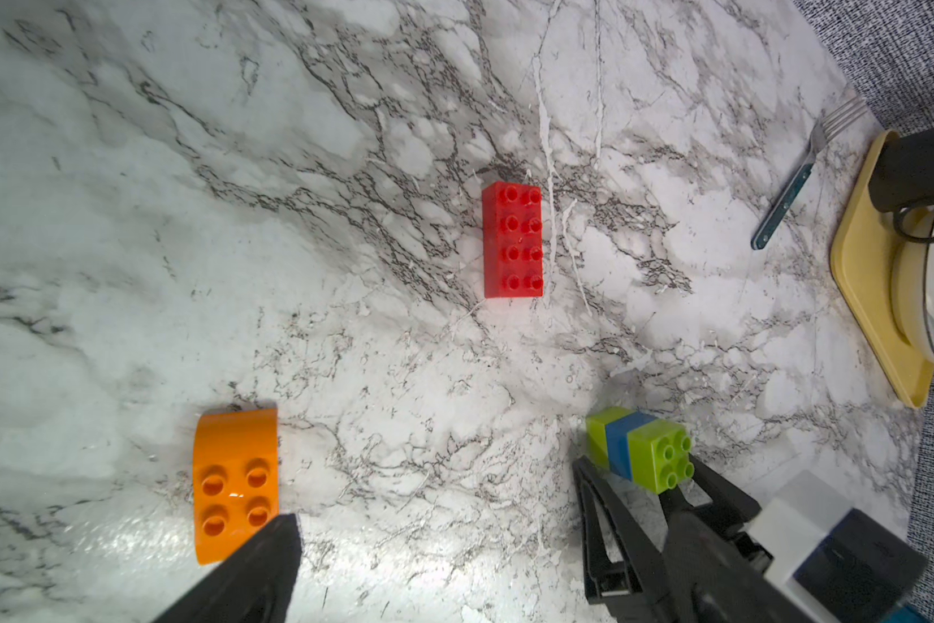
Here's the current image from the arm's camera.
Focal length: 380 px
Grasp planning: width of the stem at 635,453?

4.0 cm.

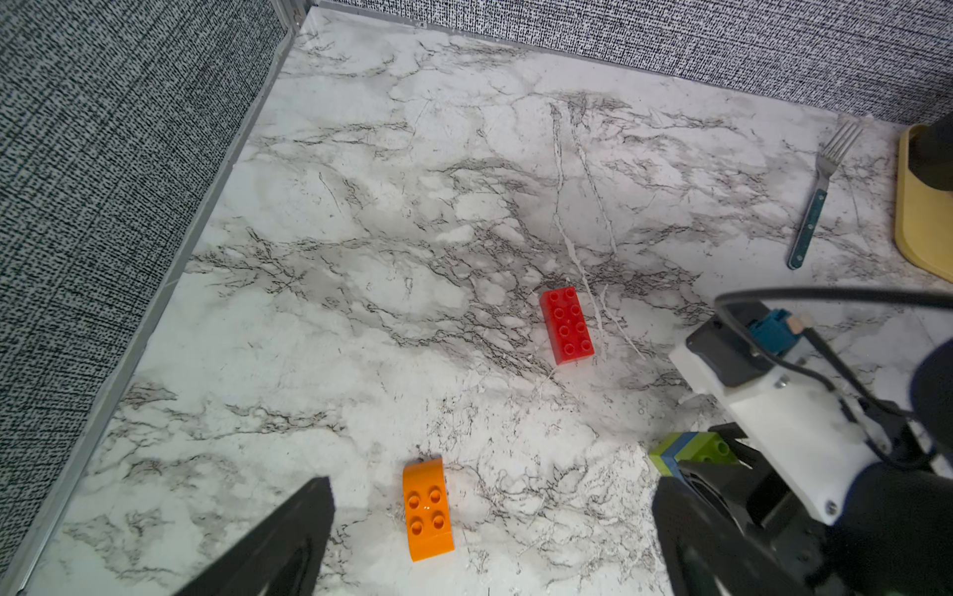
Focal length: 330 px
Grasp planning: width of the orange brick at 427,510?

3.2 cm.

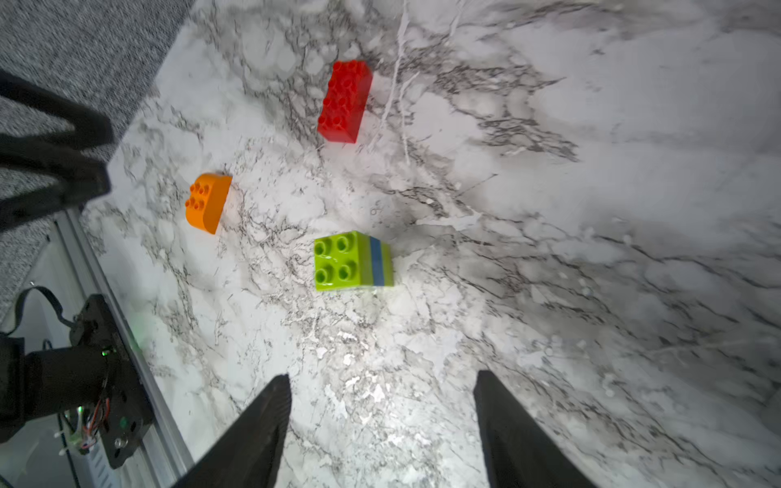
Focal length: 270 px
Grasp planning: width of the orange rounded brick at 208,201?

3.7 cm.

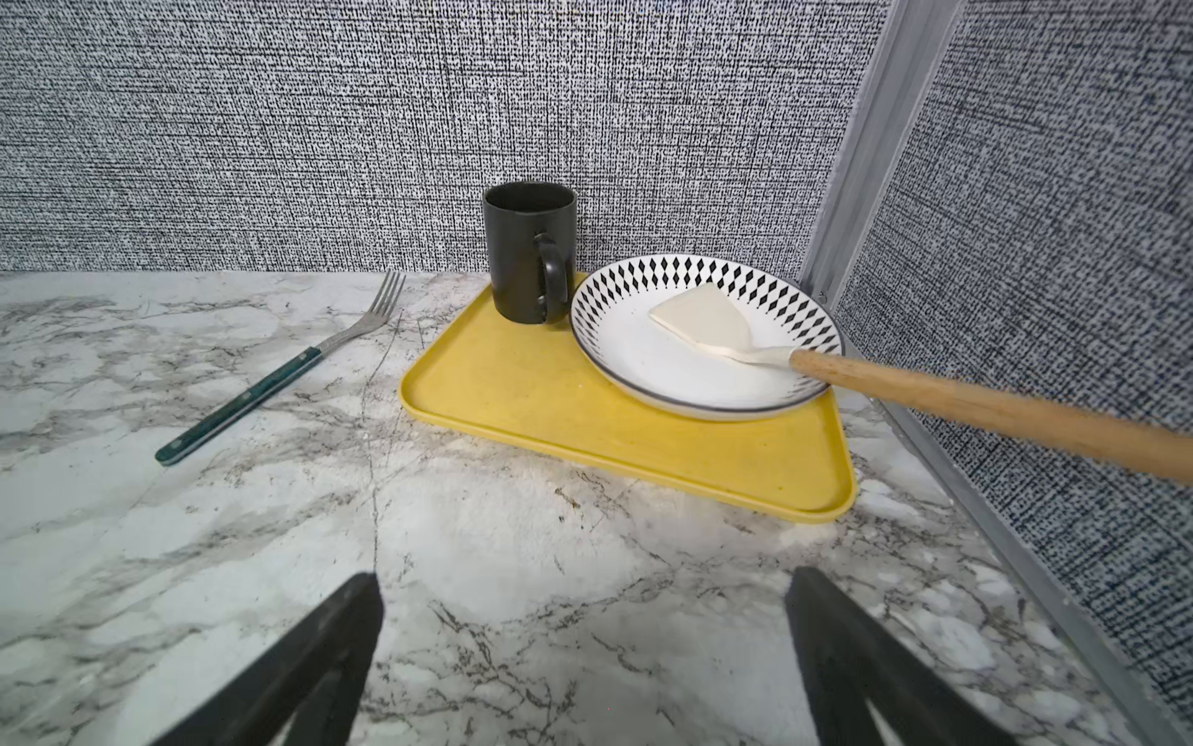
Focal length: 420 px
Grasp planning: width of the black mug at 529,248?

7.6 cm.

